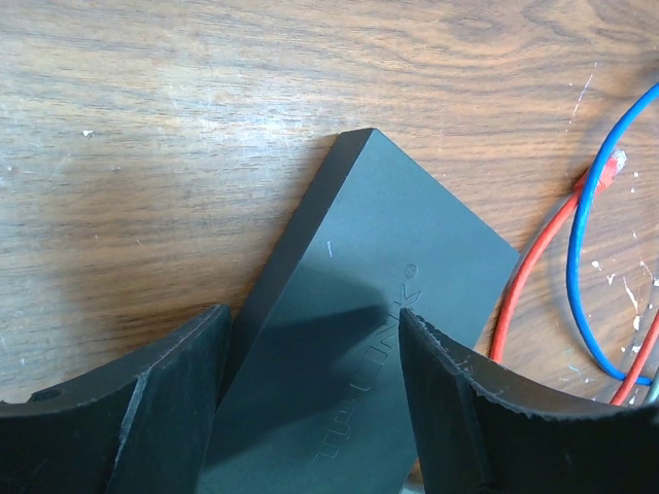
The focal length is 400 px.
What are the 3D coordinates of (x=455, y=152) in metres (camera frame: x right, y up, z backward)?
(0.057, 0.047, -0.191)

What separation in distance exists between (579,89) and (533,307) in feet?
0.421

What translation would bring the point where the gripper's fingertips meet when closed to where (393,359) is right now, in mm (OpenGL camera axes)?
(31, -19, -12)

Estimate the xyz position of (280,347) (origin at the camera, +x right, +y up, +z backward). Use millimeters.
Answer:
(-19, -33, -137)

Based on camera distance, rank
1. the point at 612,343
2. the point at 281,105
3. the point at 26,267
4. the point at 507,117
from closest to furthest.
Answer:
1. the point at 26,267
2. the point at 281,105
3. the point at 507,117
4. the point at 612,343

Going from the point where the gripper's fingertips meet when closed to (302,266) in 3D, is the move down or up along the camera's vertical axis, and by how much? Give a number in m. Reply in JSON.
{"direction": "up", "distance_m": 0.019}

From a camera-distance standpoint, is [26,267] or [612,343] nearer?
[26,267]

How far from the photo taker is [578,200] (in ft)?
0.744

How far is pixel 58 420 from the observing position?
5.5 cm

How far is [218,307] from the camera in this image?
0.463 ft

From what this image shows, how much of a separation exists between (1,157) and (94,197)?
25 millimetres

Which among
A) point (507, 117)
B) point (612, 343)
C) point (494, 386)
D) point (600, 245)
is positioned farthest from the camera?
point (612, 343)

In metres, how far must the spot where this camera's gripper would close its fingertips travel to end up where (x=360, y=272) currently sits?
0.024

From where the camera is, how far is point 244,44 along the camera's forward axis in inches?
5.46

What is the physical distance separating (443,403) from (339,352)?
62mm

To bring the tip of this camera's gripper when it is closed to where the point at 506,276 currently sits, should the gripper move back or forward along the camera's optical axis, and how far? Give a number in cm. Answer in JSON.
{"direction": "forward", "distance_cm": 3.2}

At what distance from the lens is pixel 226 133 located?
0.463ft

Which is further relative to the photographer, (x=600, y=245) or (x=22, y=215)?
(x=600, y=245)

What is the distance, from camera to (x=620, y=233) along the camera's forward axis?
0.271m

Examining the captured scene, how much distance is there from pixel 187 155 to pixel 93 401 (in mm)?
92

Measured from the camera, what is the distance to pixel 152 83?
0.420ft

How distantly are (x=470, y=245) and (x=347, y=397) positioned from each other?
0.259 ft

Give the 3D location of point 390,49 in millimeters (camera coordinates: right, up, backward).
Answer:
(23, 83, -166)

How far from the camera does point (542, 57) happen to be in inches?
8.16

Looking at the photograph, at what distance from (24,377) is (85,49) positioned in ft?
0.338

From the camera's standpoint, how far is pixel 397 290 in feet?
0.508

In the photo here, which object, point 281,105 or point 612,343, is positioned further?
point 612,343
